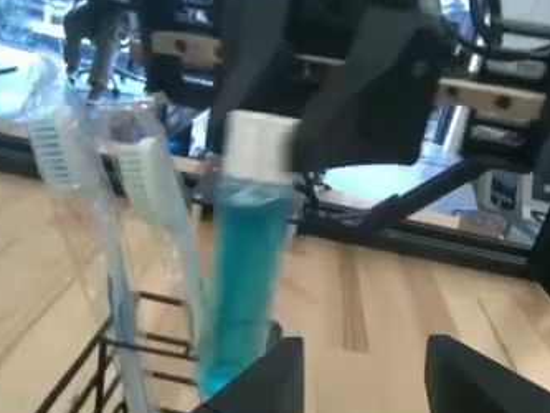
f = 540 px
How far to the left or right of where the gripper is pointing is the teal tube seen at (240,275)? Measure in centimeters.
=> Left: 3.7 centimeters.
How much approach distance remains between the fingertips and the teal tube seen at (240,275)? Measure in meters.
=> Roughly 0.065 meters.
